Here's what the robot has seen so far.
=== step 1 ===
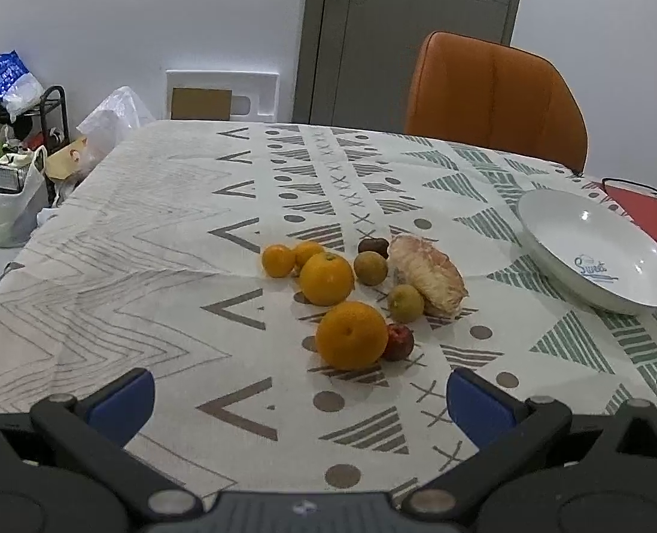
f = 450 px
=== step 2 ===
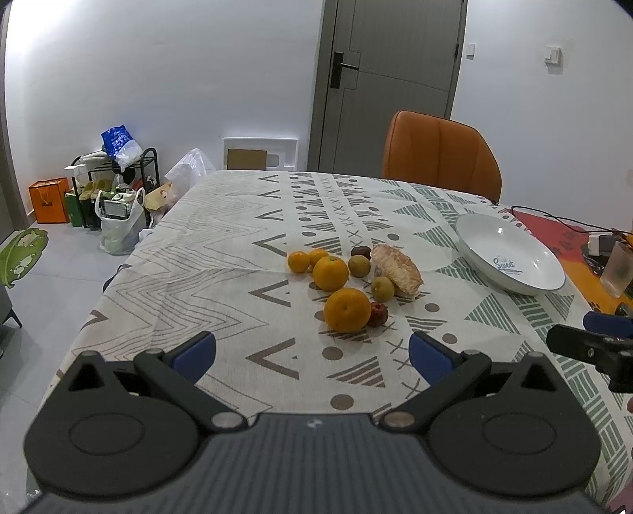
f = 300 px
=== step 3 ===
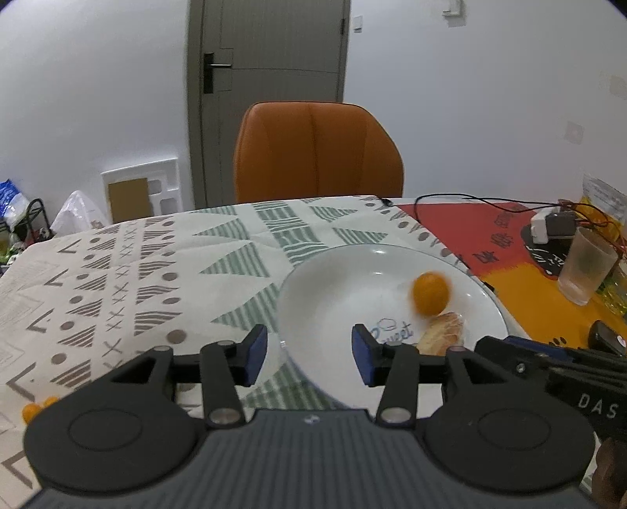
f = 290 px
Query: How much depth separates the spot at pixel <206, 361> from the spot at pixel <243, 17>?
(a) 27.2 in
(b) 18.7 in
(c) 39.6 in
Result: c
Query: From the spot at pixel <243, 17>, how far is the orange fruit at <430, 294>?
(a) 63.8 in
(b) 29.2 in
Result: a
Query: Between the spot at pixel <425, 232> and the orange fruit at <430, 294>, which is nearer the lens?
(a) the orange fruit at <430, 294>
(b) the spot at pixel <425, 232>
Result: a
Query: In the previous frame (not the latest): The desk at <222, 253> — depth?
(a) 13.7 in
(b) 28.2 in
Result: a
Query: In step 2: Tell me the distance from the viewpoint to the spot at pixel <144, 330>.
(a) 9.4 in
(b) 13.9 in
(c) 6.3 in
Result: a
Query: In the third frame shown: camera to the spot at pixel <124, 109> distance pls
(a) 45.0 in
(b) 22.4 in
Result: a
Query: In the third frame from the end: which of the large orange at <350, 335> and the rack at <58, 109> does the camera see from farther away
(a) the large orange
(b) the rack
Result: b
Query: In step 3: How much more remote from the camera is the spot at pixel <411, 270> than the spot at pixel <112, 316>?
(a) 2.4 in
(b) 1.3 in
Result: a
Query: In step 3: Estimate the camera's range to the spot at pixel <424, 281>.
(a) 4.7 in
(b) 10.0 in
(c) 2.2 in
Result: b
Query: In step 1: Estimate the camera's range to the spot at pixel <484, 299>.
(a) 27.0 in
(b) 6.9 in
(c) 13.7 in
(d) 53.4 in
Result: c
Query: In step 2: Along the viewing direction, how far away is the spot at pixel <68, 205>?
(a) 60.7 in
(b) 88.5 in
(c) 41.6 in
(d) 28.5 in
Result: a
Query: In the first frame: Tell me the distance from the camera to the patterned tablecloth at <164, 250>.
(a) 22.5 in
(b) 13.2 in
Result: b
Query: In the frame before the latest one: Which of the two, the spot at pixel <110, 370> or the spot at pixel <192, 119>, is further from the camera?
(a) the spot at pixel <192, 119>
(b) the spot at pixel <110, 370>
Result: a
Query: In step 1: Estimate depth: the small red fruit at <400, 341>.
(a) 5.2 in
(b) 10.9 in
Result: b
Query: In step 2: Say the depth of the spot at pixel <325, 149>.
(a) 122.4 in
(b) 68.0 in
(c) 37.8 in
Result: b
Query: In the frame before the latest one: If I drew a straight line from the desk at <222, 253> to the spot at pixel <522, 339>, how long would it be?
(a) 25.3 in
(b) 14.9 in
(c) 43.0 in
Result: b
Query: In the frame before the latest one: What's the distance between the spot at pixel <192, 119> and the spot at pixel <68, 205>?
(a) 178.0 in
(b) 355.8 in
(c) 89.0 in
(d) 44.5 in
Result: d
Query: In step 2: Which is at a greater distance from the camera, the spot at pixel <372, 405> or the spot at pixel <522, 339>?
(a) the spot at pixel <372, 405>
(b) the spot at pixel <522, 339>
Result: b
